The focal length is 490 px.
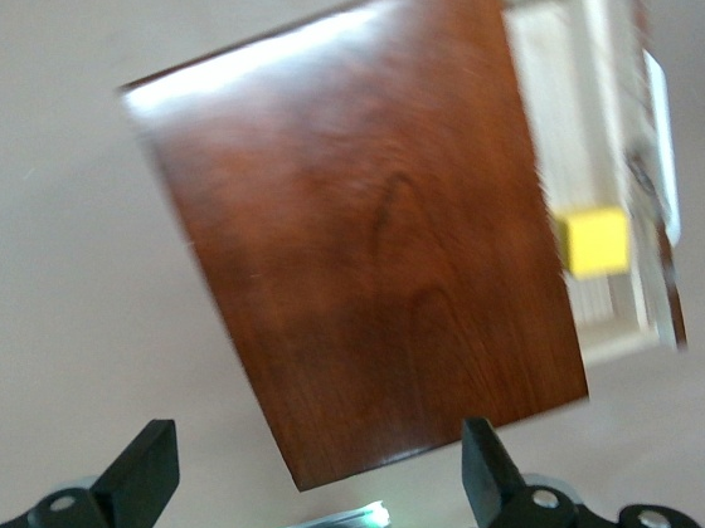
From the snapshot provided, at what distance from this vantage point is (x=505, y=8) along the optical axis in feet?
1.051

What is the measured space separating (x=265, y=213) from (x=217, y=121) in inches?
2.73

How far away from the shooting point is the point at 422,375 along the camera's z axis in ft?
1.275

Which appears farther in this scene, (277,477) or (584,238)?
(277,477)

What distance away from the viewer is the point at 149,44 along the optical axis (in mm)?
498

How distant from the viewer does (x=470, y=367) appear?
1.281 feet

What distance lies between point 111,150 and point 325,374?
0.351m

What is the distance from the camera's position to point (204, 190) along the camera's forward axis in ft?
1.102

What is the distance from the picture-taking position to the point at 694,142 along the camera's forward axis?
0.569 meters

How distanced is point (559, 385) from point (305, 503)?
1.376 feet

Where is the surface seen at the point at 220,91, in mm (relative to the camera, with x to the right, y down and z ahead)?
(-87, -115, 319)

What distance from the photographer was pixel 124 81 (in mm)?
505

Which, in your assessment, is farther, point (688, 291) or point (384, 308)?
point (688, 291)

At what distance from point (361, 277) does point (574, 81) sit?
0.255 m

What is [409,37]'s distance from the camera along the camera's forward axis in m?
0.319

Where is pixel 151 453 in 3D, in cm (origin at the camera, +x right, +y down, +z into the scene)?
(-5.5, 5.2, 13.2)
